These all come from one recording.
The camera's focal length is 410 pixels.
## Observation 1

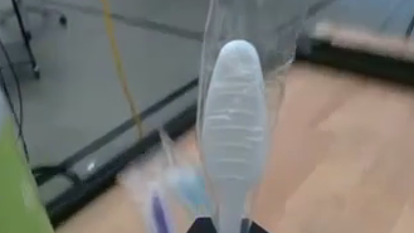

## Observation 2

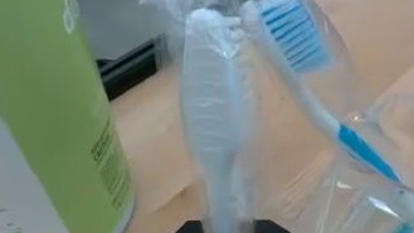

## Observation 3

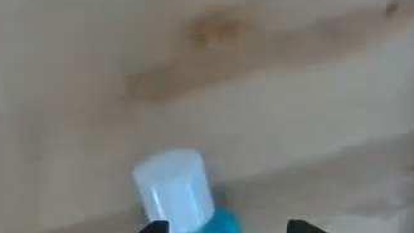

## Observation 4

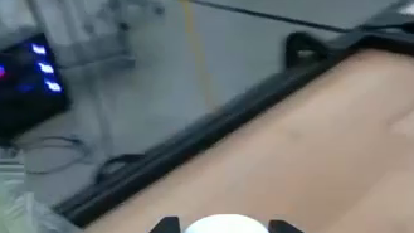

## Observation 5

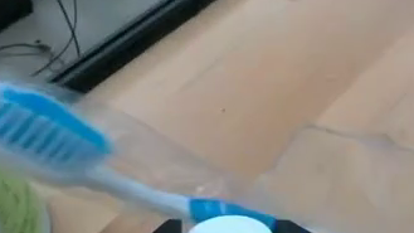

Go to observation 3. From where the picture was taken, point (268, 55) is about 0.13m away.
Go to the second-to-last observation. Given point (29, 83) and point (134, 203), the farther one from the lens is point (29, 83).
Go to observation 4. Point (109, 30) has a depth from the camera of 3.36m.
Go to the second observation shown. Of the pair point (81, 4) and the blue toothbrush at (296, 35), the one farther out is point (81, 4).
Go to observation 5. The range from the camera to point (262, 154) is 0.25m.
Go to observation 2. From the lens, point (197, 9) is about 0.11m away.
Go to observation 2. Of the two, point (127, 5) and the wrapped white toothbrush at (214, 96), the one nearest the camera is the wrapped white toothbrush at (214, 96).
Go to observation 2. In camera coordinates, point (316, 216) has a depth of 0.24m.
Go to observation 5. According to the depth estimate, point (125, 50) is 0.34m from the camera.
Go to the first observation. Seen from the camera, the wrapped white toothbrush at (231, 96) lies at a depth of 0.10m.
